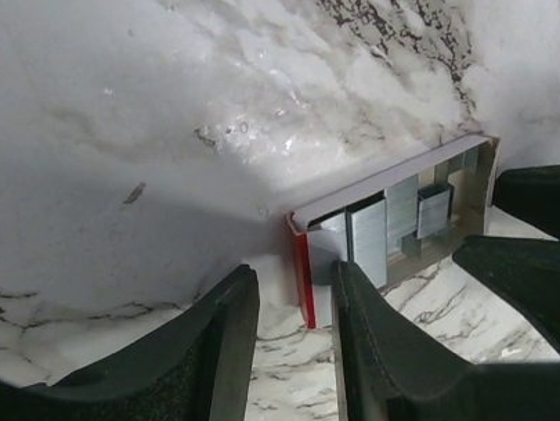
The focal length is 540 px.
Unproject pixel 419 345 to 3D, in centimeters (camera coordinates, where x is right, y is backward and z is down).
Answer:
(2.3, -8.6, 2.2)

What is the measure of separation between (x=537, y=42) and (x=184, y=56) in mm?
113

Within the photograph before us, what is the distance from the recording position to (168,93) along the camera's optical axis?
11.5 cm

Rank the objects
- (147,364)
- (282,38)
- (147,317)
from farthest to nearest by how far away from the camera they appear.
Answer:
(147,317), (282,38), (147,364)

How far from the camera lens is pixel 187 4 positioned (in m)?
0.108

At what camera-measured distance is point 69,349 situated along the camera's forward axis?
136 mm

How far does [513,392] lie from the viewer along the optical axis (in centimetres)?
3.2

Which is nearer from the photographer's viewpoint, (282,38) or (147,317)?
(282,38)

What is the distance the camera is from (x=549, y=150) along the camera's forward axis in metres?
0.195

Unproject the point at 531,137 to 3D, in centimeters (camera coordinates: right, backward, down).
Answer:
(8.9, -18.6, -2.6)

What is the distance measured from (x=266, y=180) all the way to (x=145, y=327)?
50 millimetres

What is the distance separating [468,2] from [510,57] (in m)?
0.029

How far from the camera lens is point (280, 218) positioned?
0.147 metres

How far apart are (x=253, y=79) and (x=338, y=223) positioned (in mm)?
47

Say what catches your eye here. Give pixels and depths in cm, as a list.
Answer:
- stapler (390, 219): 15.8 cm
- staples (369, 241): 15.6 cm

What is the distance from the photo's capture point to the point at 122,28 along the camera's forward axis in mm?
104

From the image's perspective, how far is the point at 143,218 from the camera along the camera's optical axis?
0.128m

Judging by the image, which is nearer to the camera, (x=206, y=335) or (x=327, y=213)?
(x=206, y=335)
